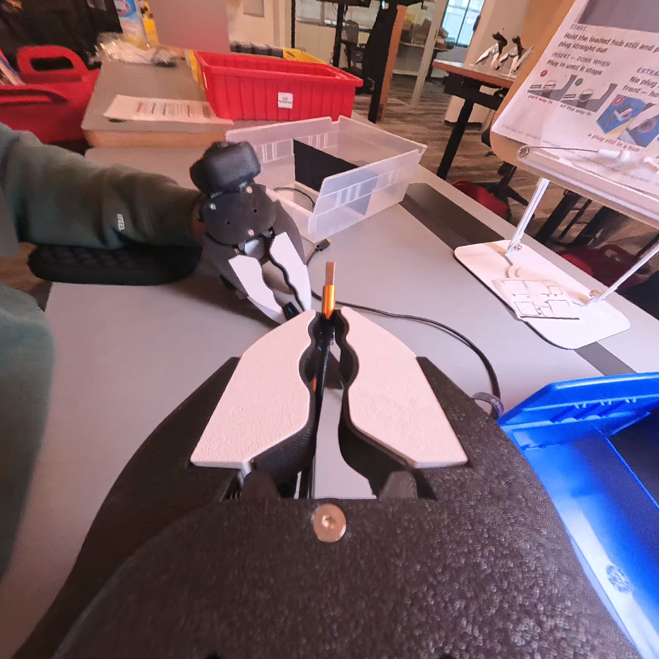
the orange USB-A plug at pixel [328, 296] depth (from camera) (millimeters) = 135
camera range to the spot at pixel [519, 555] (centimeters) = 5
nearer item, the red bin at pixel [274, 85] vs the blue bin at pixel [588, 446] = blue bin
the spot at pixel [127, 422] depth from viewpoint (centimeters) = 23
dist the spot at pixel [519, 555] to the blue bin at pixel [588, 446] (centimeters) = 31
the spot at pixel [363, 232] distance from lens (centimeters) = 48
